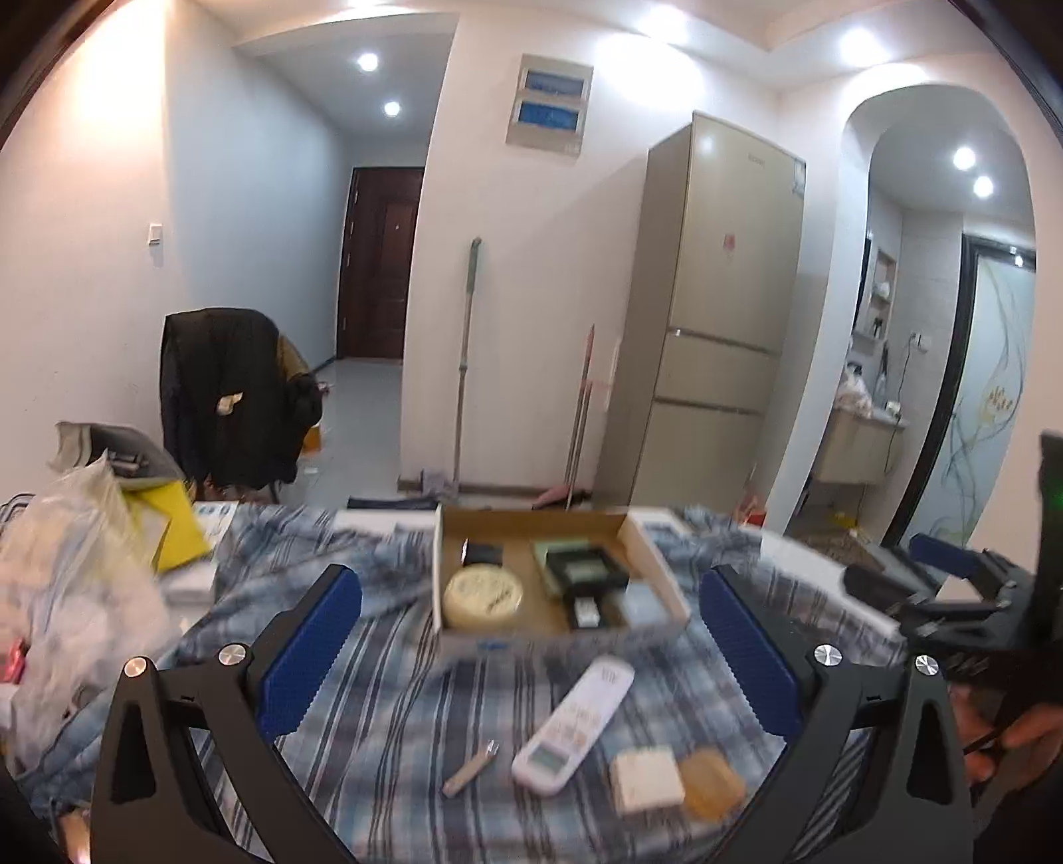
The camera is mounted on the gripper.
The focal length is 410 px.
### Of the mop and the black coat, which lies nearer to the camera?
black coat

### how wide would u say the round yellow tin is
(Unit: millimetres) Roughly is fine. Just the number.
68

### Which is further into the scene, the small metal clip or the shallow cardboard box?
shallow cardboard box

